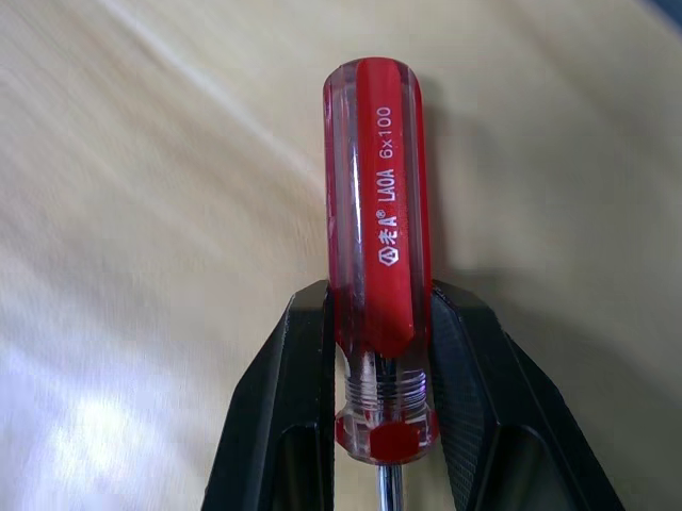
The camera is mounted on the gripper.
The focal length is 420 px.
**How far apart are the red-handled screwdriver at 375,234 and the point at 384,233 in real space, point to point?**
0.2 centimeters

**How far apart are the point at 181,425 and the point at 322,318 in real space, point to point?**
5.4 centimeters

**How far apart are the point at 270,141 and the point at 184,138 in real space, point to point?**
2.4 centimeters

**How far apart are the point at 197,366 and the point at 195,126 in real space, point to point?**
6.5 centimeters

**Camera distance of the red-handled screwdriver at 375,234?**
8.8 centimeters

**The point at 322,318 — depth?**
8.0 centimeters

